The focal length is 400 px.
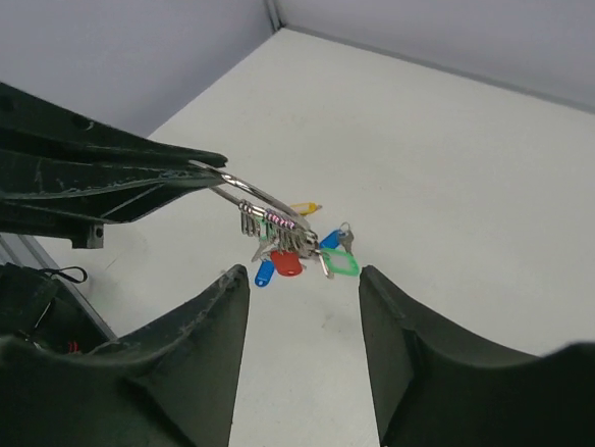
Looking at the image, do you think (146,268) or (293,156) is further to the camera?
(293,156)

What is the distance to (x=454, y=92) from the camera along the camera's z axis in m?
0.690

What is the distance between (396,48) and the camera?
79.9 cm

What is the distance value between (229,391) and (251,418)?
38.6cm

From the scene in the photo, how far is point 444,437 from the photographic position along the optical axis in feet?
0.209

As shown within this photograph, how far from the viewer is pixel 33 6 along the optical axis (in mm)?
638

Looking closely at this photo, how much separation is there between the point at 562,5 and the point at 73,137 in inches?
25.98

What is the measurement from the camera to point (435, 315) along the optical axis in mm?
96

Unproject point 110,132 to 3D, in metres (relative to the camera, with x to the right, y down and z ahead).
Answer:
(-0.095, -0.047, 0.204)

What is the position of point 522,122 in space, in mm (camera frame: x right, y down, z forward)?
(357, -159, 616)

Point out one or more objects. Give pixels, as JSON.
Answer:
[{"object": "red cap", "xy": [285, 262]}, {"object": "yellow-capped key", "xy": [305, 208]}, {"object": "green cap", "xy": [339, 262]}]

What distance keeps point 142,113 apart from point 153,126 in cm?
3.9

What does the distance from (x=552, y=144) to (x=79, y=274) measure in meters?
0.760

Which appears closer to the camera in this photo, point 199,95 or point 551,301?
point 551,301

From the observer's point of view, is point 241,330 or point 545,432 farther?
point 241,330

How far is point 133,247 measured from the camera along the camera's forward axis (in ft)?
2.136

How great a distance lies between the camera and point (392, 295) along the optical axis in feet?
0.361

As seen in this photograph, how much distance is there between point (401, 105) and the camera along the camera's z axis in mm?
701
